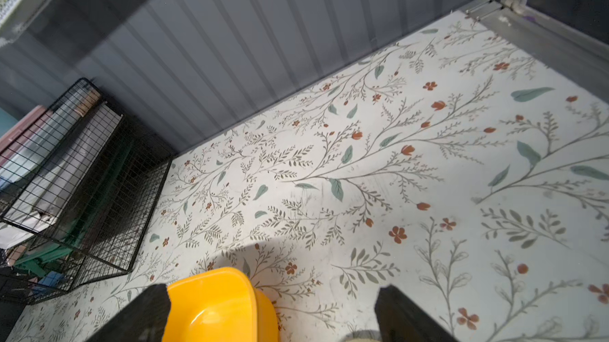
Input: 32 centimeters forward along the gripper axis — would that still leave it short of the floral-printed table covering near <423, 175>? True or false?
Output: False
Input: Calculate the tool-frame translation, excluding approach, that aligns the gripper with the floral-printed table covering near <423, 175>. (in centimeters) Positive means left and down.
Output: [-17.2, 3.9]
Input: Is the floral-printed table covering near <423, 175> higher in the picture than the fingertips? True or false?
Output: True
